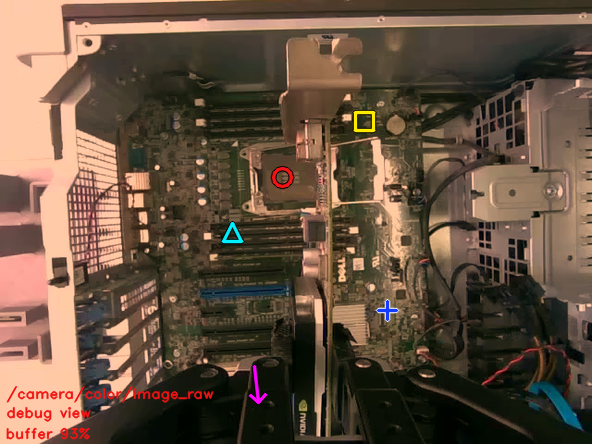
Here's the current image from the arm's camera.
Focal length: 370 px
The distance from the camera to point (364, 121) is 37.9cm.
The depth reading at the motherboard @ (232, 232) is 37.5cm.
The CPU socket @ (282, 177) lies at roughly 36.9cm from the camera.
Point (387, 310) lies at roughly 38.4cm from the camera.
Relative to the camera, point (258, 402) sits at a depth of 8.5cm.
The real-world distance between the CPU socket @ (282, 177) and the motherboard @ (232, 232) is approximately 7.6cm.
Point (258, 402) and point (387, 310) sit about 32.1cm from each other.
